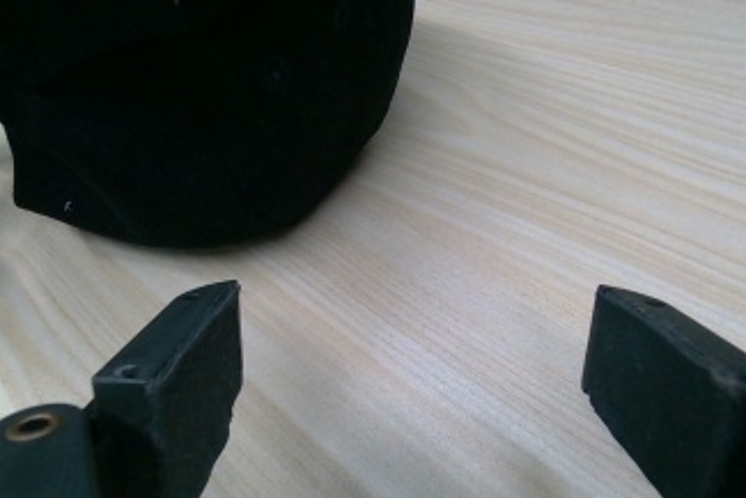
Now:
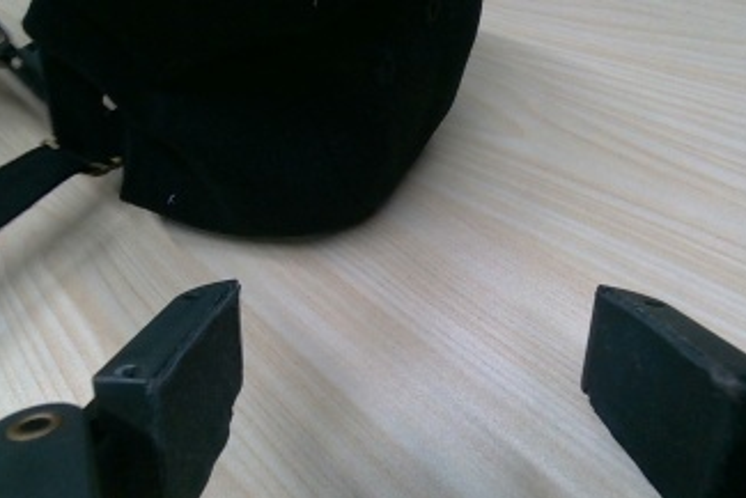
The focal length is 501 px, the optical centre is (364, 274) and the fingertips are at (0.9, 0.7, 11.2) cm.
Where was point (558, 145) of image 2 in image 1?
[505, 142]
